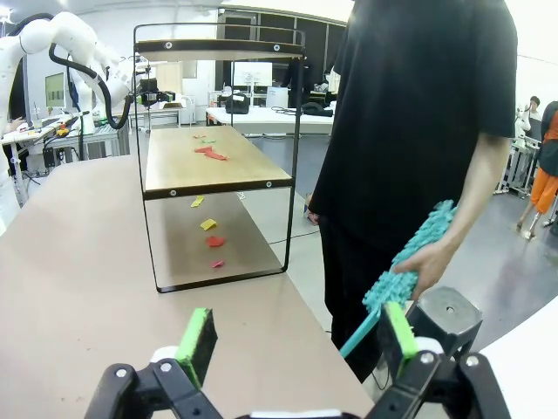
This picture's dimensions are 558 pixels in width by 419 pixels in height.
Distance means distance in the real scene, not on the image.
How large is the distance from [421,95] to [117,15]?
4925 millimetres

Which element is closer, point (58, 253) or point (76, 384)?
point (76, 384)

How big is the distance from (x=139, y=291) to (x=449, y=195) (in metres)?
0.543

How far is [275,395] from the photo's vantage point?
29.9cm

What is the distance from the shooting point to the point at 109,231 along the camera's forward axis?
61.1 cm

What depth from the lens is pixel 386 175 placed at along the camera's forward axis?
57.1 cm

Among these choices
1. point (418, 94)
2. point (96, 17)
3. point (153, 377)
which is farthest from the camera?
point (96, 17)

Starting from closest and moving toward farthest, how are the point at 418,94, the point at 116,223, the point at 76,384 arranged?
the point at 76,384, the point at 418,94, the point at 116,223

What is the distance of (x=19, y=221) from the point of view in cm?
65.8

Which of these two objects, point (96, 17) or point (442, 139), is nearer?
point (442, 139)

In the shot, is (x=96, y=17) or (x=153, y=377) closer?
(x=153, y=377)

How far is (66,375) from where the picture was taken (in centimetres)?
29.8

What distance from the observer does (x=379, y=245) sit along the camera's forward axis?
62.9cm

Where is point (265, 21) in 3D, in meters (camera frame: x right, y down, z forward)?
(-0.058, -2.838, 4.001)

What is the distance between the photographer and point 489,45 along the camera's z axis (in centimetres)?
35.2

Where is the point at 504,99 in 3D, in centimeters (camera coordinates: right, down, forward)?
(36.3, -18.3, 37.1)

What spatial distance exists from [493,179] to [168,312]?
538mm

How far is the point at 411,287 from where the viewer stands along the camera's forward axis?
0.463 metres

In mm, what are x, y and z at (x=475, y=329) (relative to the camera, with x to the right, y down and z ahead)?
(752, 405, 943)

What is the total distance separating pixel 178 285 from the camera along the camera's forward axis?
0.460m

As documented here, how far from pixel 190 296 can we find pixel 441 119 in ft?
1.599

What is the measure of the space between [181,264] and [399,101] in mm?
466

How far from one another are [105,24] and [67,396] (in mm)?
5096
